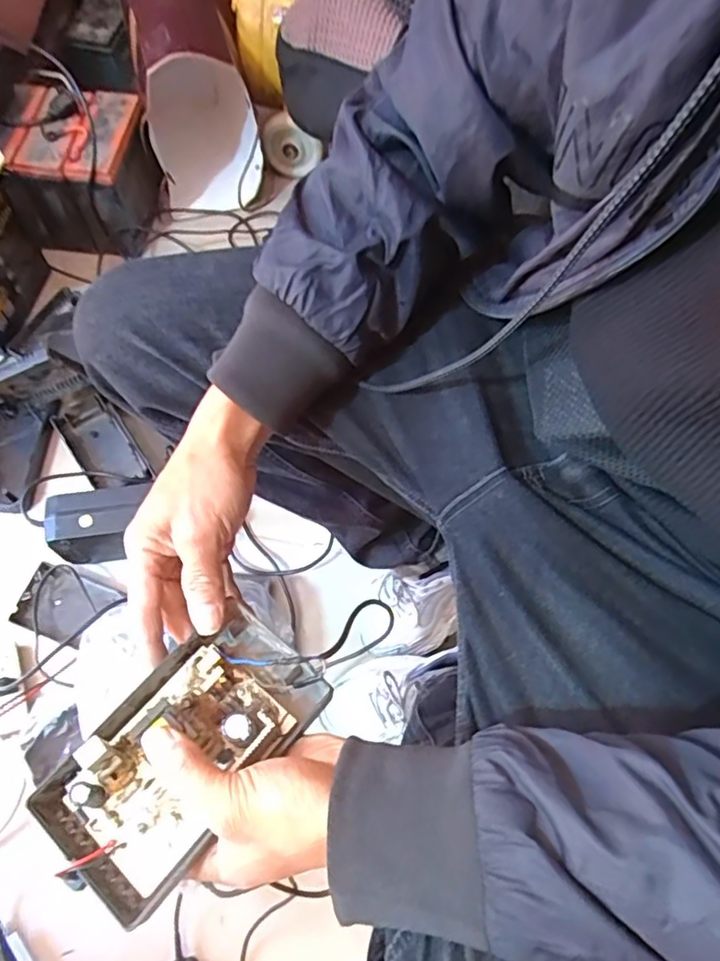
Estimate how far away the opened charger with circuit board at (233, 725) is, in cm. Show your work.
Opposite edges: (69, 871), (292, 648)
Physical span ≈ 19.2 cm
Span in the image = √((292 − 69)² + (871 − 648)²) = 315 px
Focal length ≈ 590 px
Depth = focal length × physical span / span in the image = 590 × 19.2 / 315 = 36.0 cm
